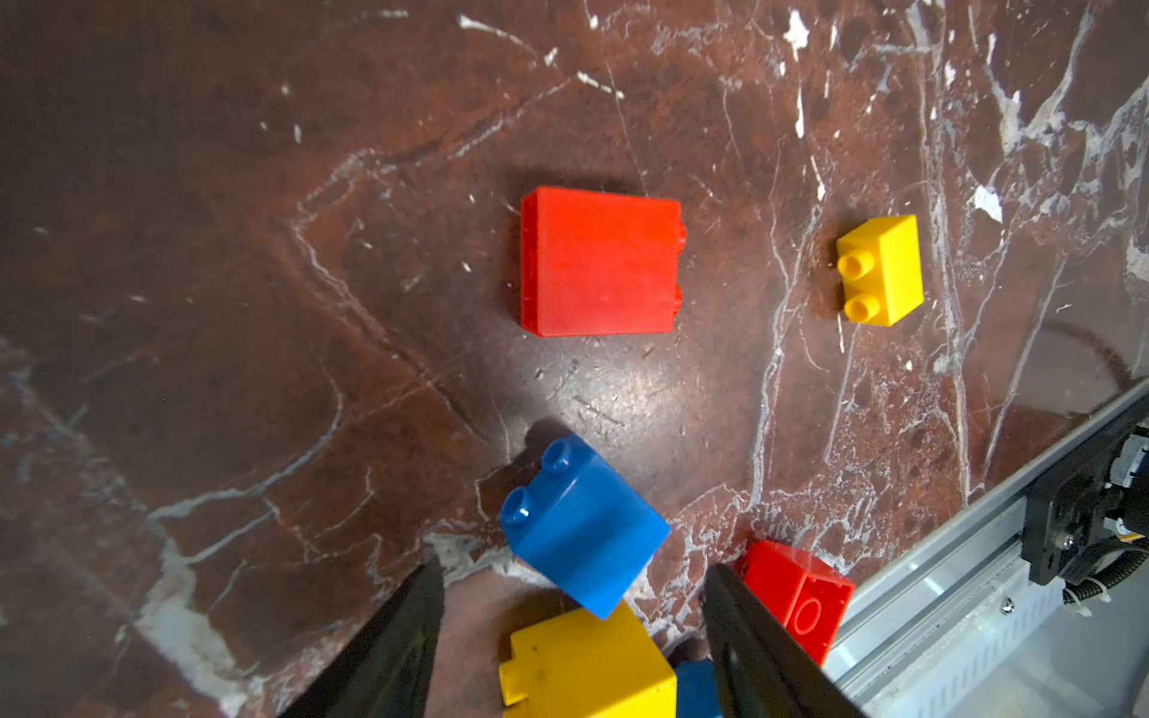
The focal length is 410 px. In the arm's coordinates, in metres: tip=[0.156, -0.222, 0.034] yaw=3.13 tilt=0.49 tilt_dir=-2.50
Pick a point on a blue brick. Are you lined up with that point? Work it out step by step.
Blue brick: at (584, 528)
Spot straight below the gripper: (549, 557)
Offset right in the image ~ 0.010 m
Offset up in the image ~ 0.005 m
Image right, in the arm's axes = (cos(yaw), sin(yaw)) = (cos(3.13), sin(3.13)) = (-1.000, 0.012)
Image up, in the arm's axes = (-sin(yaw), cos(yaw)) = (-0.012, -1.000)
Move = offset right * image right + offset up * image up = 0.010 * (-1.000, 0.012) + 0.005 * (-0.012, -1.000) = (-0.010, -0.005) m
Target = tip + move = (0.156, -0.222) + (-0.010, -0.005) = (0.146, -0.227) m
Length of the move = sqrt((-0.010)**2 + (-0.005)**2) = 0.011 m
Lined up (within 0.02 m)? 0.011 < 0.02, so yes
